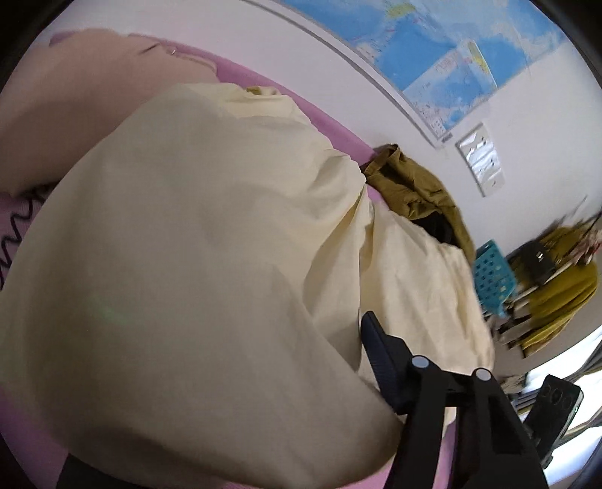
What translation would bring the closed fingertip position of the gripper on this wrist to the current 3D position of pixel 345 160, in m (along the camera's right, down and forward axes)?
(0.037, -0.117, 0.051)

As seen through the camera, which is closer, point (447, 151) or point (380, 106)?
point (380, 106)

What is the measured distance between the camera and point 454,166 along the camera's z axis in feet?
1.286

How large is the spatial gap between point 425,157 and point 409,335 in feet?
1.269

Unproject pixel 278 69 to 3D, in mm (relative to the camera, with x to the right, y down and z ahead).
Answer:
(-32, -254, 234)

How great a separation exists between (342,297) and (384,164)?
0.329 m

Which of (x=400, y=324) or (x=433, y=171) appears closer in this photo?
(x=400, y=324)

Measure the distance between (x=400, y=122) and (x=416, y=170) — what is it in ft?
0.301

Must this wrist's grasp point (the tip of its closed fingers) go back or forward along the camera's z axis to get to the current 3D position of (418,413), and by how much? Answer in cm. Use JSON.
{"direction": "back", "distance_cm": 8.1}

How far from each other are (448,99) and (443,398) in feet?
1.400

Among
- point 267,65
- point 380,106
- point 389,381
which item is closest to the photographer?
point 389,381

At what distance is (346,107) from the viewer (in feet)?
0.967

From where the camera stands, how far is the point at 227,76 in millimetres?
218

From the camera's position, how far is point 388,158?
1.147 ft

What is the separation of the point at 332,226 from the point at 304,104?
0.799 feet

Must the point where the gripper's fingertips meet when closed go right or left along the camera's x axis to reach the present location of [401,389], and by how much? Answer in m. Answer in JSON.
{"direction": "right", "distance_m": 0.034}

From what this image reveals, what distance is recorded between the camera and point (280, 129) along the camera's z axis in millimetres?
130

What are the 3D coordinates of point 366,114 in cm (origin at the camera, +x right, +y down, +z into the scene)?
(10.2, -22.7, 30.5)

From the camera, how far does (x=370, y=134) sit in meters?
0.339

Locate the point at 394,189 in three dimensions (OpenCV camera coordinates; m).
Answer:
(0.150, -0.112, 0.343)

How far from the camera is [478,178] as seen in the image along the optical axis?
413 mm

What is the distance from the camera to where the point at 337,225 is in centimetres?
14.6

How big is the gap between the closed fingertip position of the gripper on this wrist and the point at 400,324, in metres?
0.063

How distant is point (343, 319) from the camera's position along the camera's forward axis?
10.9 centimetres

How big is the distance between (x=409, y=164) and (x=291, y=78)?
0.793 feet

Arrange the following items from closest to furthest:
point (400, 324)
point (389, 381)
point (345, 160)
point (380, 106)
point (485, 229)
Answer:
point (389, 381)
point (400, 324)
point (345, 160)
point (380, 106)
point (485, 229)

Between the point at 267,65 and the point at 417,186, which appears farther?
the point at 417,186
